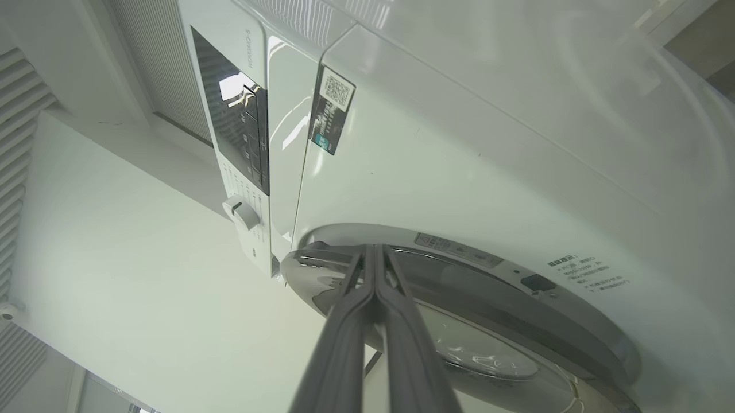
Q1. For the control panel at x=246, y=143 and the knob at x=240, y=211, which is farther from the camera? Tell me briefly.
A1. Farther: the knob

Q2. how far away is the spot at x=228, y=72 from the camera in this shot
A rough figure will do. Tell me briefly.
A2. I'd estimate 21 cm.

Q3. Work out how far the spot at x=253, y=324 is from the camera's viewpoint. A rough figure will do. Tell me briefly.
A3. About 119 cm from the camera.

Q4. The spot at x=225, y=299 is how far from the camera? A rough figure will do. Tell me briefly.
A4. I'd say 119 cm.

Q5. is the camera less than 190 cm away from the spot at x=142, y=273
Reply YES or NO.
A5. YES

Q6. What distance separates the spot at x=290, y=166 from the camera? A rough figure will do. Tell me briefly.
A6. Depth: 25 cm.

